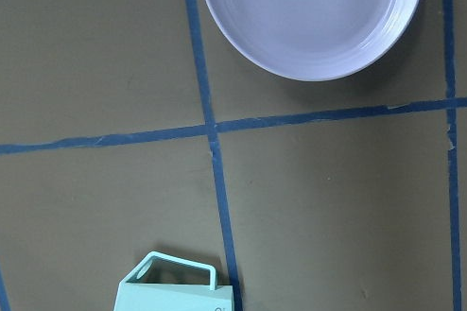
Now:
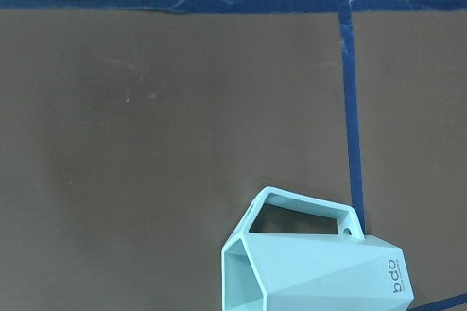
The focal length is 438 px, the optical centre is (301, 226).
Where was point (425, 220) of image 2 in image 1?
[291, 275]
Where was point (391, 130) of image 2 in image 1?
[256, 211]
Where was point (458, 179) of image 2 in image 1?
[320, 245]
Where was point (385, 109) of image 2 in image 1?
[249, 196]
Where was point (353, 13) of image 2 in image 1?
[218, 134]
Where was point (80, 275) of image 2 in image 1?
[51, 295]
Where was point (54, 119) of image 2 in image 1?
[34, 210]
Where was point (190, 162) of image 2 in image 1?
[110, 233]
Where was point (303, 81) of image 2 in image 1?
[184, 181]
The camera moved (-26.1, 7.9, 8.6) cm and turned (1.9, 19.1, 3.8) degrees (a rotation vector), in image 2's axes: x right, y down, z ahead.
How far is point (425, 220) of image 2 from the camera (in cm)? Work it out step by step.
In image 1: (291, 275)
Lens distortion: small
Corrected for the turn = (291, 275) rotated by (-1.9, -19.1, -3.8) degrees = (142, 299)
Disparity in x = 142 - 425 = -283 px
Pixels from centre = 142 - 301 = -159 px
Depth = (focal length · move right - pixels from centre · move ahead) / disparity = (438 · (-26.1) - (-159) · 8.6) / (-283) = (-11431.8 - (-1367.4)) / (-283) = -10064.4 / (-283) = 35.6 cm
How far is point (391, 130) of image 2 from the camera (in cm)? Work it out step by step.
In image 1: (256, 211)
Lens distortion: small
Corrected for the turn = (256, 211) rotated by (-1.9, -19.1, -3.8) degrees = (97, 233)
Disparity in x = 97 - 391 = -294 px
Pixels from centre = 97 - 301 = -204 px
Depth = (focal length · move right - pixels from centre · move ahead) / disparity = (438 · (-26.1) - (-204) · 8.6) / (-294) = (-11431.8 - (-1754.4)) / (-294) = -9677.4 / (-294) = 32.9 cm
